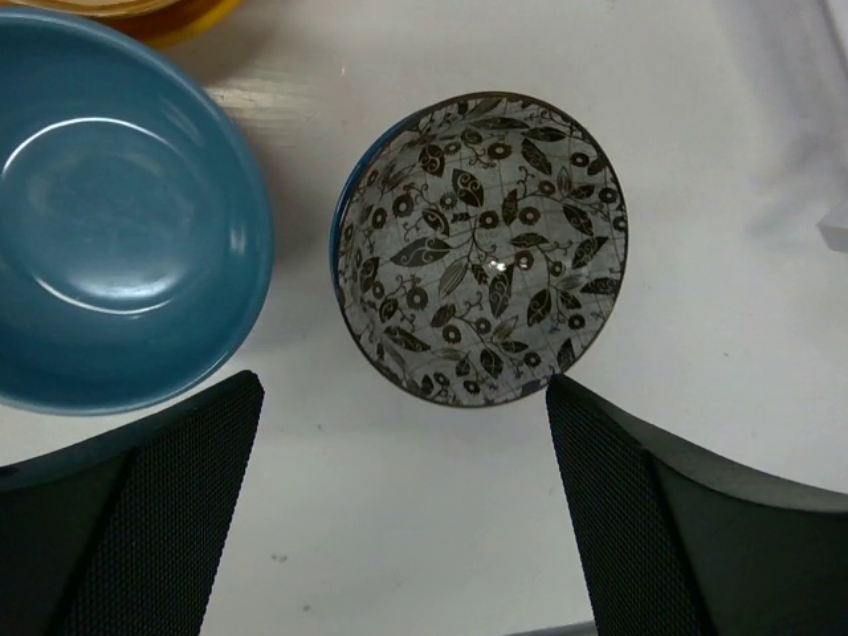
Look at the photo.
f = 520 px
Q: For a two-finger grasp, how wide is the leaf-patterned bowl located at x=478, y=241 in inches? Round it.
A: Approximately 5 in
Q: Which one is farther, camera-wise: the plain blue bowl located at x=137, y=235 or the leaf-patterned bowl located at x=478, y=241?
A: The leaf-patterned bowl
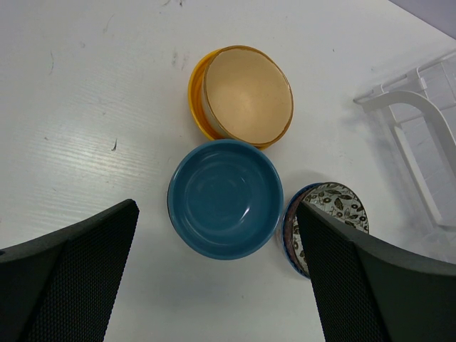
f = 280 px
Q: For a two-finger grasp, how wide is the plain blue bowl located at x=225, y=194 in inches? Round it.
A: Approximately 5 in
